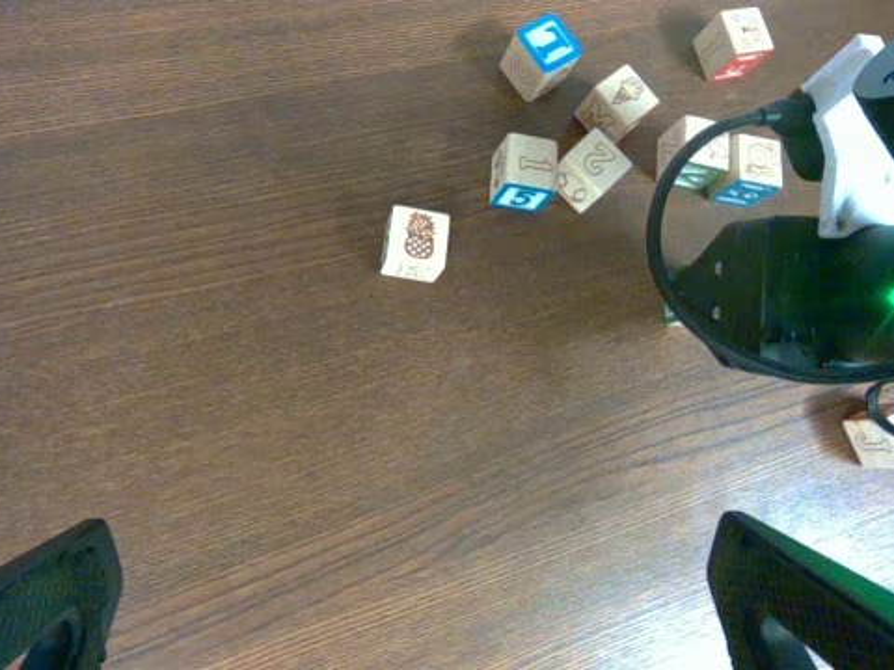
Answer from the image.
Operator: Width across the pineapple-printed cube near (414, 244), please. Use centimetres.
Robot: 3.2cm
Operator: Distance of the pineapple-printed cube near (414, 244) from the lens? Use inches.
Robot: 12.2in
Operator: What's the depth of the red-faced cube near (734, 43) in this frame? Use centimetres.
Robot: 37.7cm
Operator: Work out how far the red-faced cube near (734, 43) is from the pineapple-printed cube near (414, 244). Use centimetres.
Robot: 25.2cm
